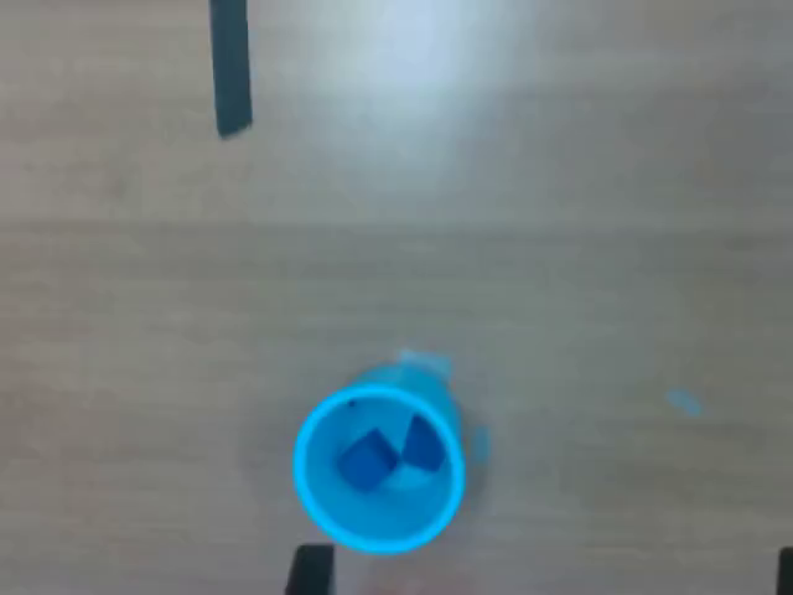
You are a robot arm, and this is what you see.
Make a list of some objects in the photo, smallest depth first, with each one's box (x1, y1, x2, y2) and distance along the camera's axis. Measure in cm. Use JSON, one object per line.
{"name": "dark tape strip", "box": [209, 0, 253, 138], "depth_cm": 46.1}
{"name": "blue tape piece", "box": [665, 389, 704, 418], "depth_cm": 46.5}
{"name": "dark blue cube", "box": [338, 430, 399, 492], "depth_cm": 47.7}
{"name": "blue cup", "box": [292, 362, 466, 554], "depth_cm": 48.0}
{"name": "dark blue cube", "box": [401, 415, 445, 472], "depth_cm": 48.2}
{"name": "blue tape piece", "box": [398, 350, 452, 381], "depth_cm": 48.6}
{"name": "blue tape piece", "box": [471, 426, 491, 465], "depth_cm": 49.2}

